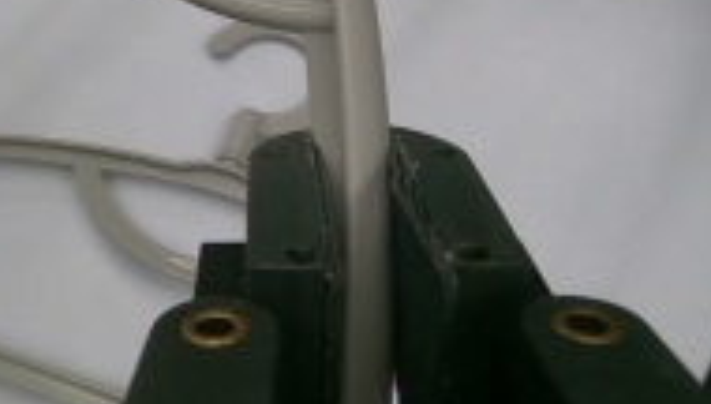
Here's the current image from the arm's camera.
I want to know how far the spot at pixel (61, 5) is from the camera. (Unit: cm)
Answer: Looks like 36.2 cm.
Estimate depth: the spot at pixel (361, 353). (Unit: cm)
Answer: About 9.5 cm from the camera.
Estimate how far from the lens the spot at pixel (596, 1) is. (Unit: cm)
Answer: Around 39.6 cm.
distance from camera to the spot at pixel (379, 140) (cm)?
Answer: About 9.9 cm.
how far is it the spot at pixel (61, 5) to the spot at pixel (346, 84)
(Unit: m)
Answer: They're about 0.307 m apart.
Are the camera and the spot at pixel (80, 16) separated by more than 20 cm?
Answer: Yes
